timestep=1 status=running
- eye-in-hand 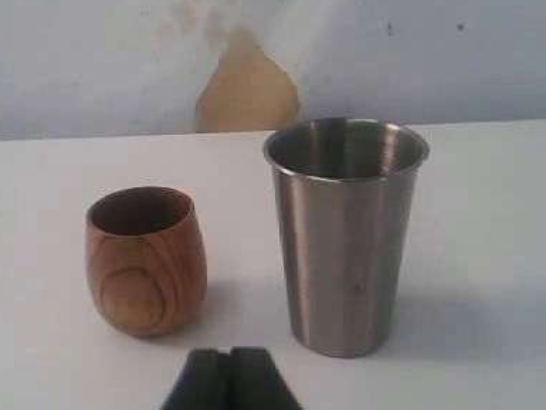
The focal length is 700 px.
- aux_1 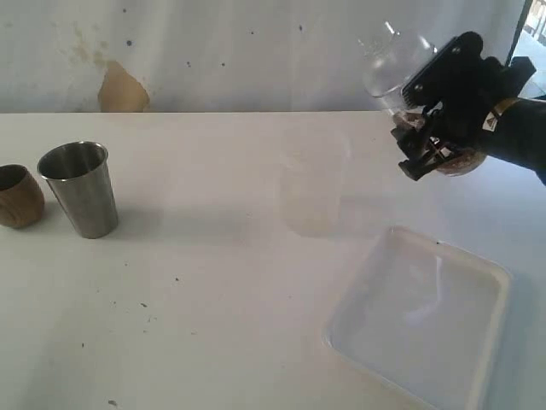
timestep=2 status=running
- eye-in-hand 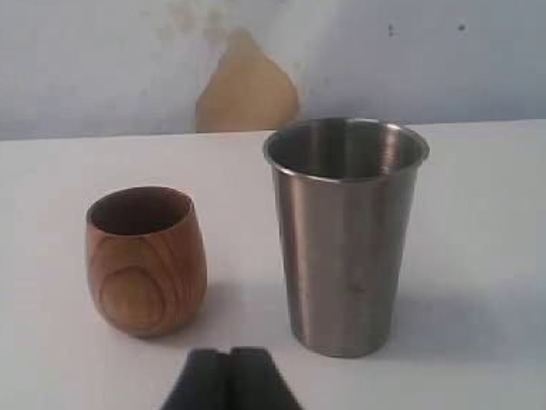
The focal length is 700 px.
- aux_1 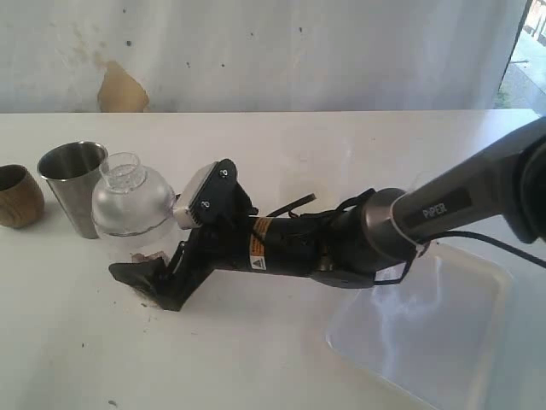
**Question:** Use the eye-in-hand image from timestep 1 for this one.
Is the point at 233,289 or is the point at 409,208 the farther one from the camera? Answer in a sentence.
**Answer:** The point at 233,289 is the farther one.

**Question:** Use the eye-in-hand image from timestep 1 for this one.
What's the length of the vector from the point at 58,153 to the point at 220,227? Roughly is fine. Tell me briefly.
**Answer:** Roughly 9 inches in a straight line.

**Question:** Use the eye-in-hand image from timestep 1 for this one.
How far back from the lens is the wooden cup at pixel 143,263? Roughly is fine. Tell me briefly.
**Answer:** About 15 inches from the camera.

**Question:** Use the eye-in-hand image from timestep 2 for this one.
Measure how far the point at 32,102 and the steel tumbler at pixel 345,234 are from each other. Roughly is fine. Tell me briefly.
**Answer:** 18 inches or so.

